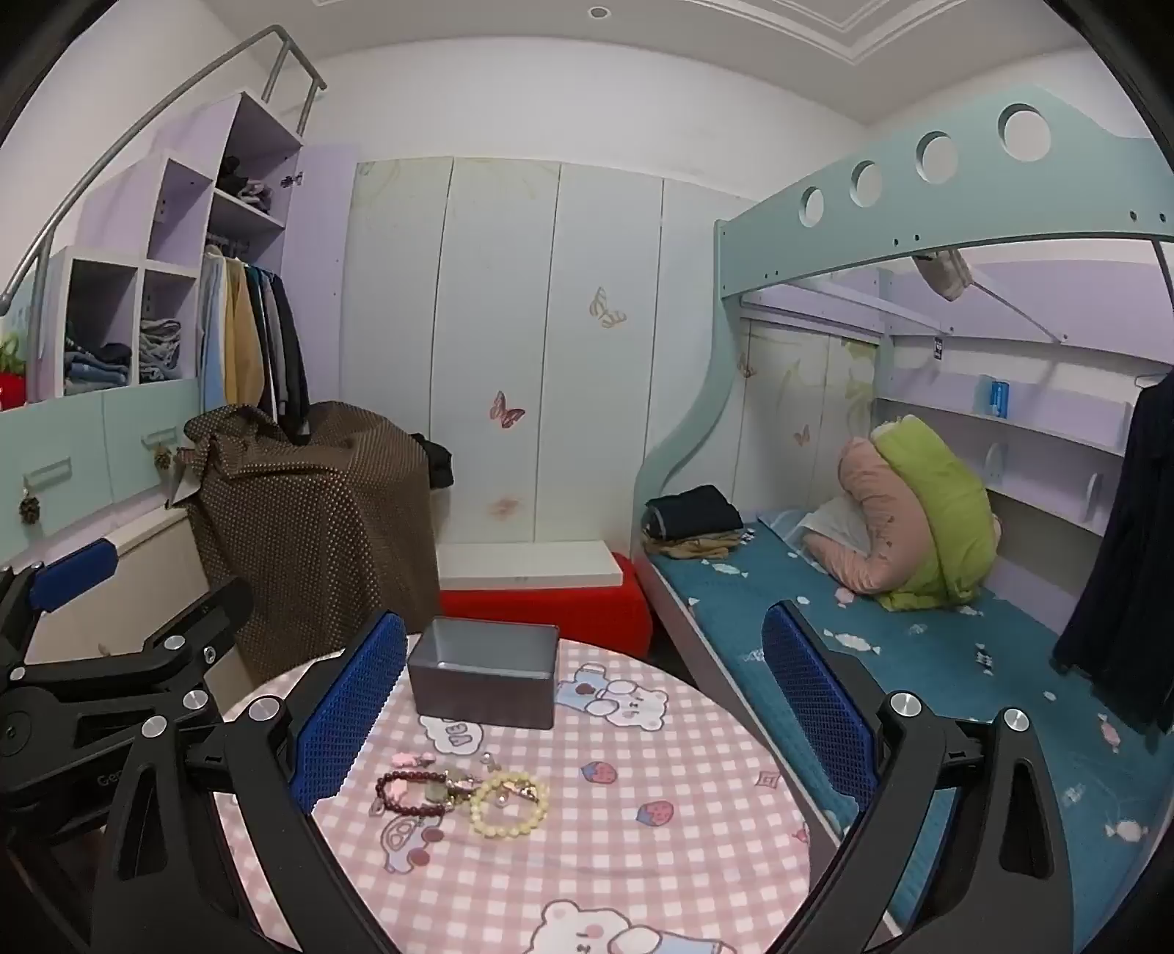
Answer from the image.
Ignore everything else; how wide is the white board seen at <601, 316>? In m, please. ~0.39 m
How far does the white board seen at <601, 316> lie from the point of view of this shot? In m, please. ~1.58 m
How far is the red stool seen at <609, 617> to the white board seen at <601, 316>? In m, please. ~1.06 m
